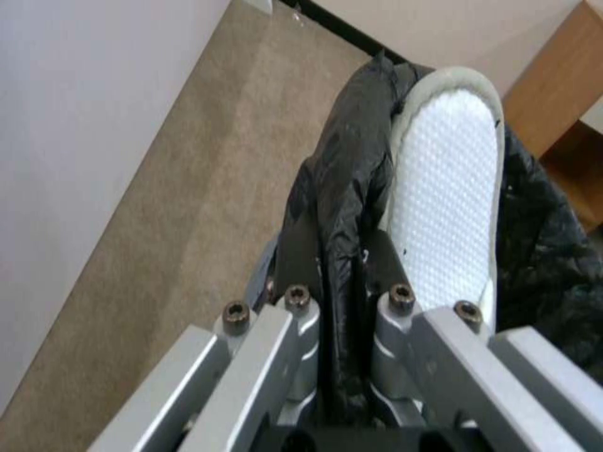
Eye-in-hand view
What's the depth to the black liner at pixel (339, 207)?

Estimated at 0.11 meters.

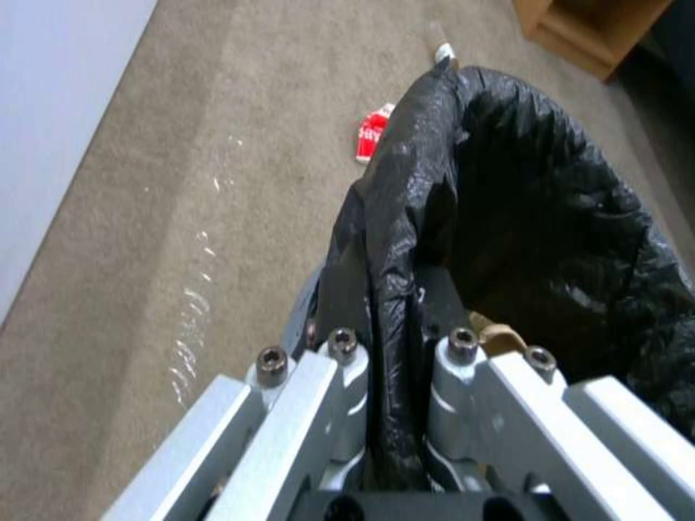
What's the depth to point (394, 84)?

Estimated at 0.93 meters.

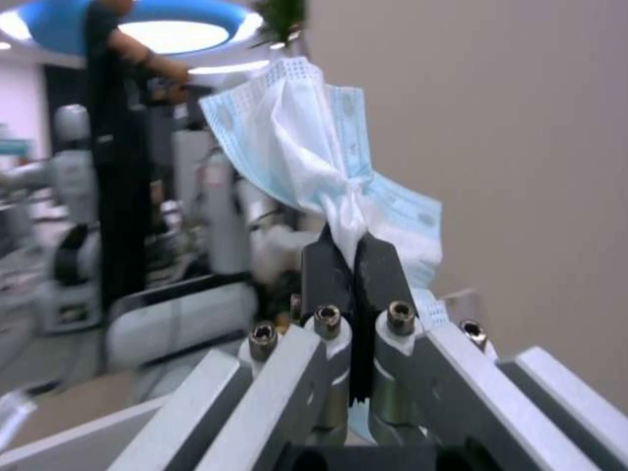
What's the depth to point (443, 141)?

Estimated at 1.26 meters.

